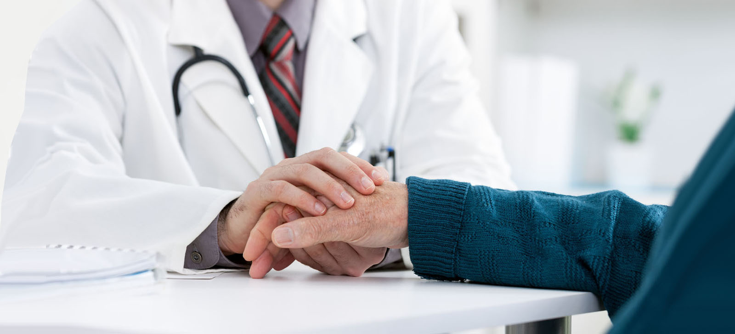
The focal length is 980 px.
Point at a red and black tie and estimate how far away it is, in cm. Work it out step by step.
Location: (281, 81)
Edge pixels: (274, 14), (290, 156)
Size in the image = √((290 − 274)² + (156 − 14)²) = 143 px
Real size ≈ 18.3 cm
Distance = focal length × real size / size in the image = 980 × 18.3 / 143 = 125.4 cm
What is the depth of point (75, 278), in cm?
85.4
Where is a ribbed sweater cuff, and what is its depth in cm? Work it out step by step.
Location: (434, 225)
Edge pixels: (433, 279), (436, 179)
Size in the image = √((436 − 433)² + (279 − 179)²) = 100 px
Real size ≈ 9.1 cm
Distance = focal length × real size / size in the image = 980 × 9.1 / 100 = 89.2 cm
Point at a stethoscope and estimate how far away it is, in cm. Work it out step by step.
Location: (347, 144)
Edge pixels: (178, 70), (394, 163)
Size in the image = √((394 − 178)² + (163 − 70)²) = 235 px
Real size ≈ 29.8 cm
Distance = focal length × real size / size in the image = 980 × 29.8 / 235 = 124.3 cm
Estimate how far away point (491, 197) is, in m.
0.903
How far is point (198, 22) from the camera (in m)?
1.236
